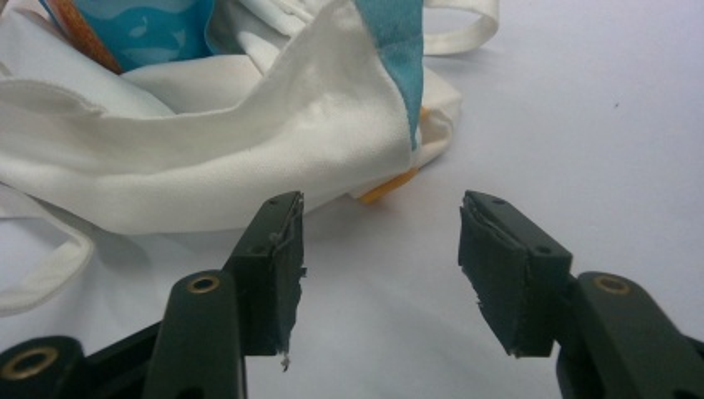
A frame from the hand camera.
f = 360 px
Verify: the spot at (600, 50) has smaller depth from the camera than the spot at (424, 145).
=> No.
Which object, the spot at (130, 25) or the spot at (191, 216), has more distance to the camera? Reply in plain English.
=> The spot at (130, 25), by depth.
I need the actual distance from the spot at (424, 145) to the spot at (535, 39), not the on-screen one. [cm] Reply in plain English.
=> It comes to 14.8 cm.
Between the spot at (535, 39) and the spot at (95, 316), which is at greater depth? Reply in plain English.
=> It would be the spot at (535, 39).
